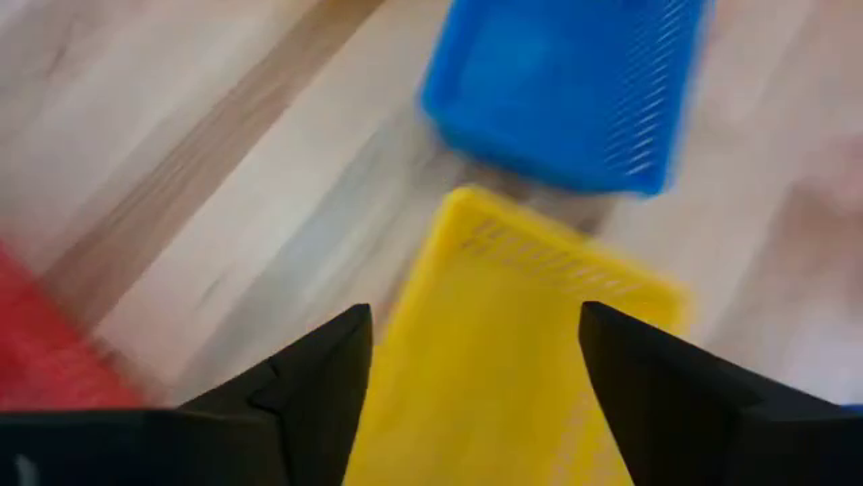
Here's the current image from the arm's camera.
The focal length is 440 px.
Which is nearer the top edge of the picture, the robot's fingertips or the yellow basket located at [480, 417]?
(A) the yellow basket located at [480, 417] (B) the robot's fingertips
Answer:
(B)
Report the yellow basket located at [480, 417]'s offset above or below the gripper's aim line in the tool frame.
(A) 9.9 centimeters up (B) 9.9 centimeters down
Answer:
(B)
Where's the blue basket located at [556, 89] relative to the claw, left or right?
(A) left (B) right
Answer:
(B)
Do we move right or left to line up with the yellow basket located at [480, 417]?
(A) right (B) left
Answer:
(A)
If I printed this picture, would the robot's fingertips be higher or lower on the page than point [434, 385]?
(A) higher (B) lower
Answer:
(A)
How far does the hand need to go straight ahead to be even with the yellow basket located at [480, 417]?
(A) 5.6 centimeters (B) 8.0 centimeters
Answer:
(B)
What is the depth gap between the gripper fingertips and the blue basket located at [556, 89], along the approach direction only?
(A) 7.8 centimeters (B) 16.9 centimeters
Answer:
(B)
